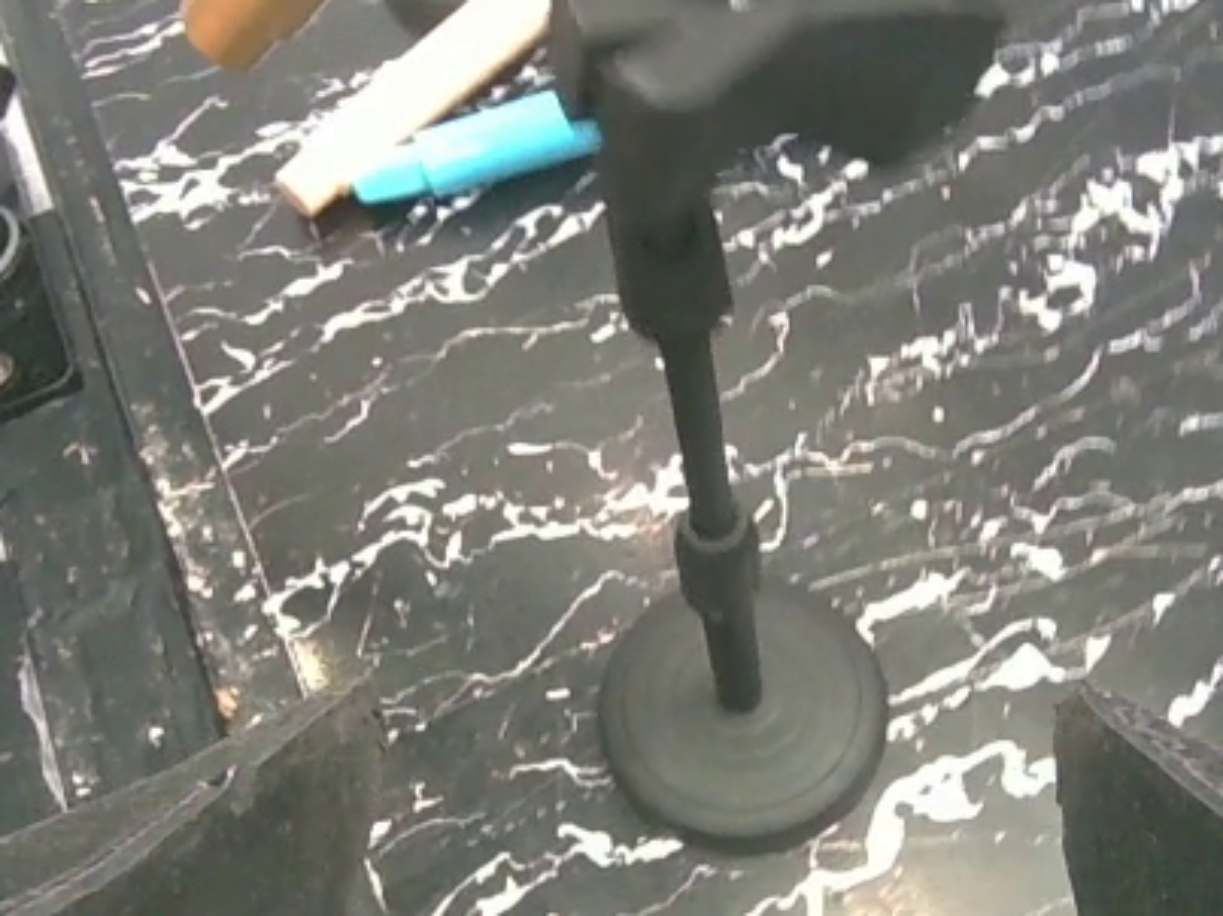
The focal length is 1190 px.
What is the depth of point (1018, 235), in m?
0.564
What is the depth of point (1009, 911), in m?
0.417
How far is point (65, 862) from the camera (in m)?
0.088
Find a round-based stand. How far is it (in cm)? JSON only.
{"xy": [738, 781], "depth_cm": 42.8}
